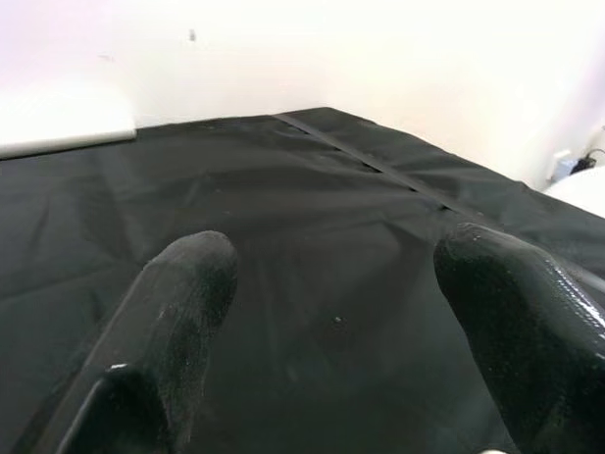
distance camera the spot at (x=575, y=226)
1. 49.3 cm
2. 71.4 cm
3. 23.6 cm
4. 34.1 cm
4
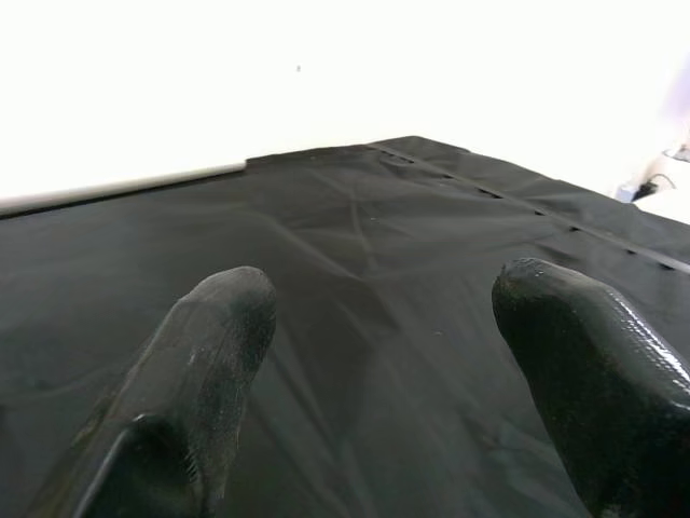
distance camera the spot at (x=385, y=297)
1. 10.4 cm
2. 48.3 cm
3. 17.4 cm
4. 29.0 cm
4
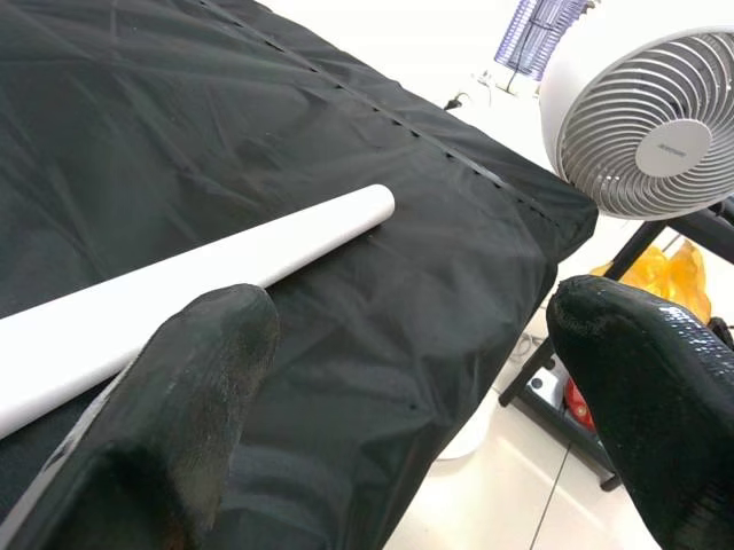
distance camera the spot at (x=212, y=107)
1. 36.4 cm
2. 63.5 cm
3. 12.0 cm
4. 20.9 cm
1
